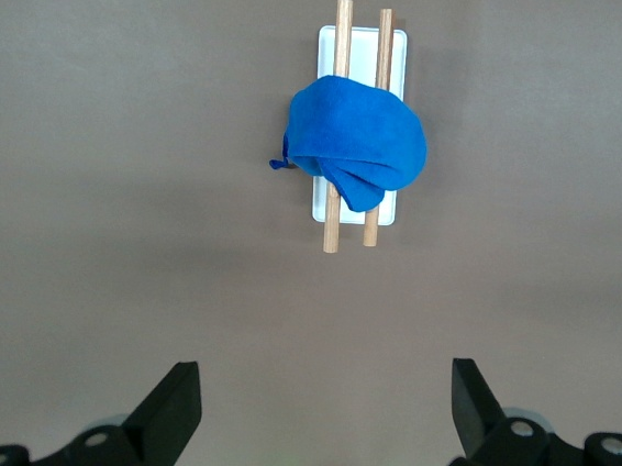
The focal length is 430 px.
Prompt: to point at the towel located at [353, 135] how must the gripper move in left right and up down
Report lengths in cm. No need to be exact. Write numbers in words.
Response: one centimetre to the right; eleven centimetres up

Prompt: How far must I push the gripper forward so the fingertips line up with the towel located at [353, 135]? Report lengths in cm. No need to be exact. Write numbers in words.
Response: twenty-four centimetres

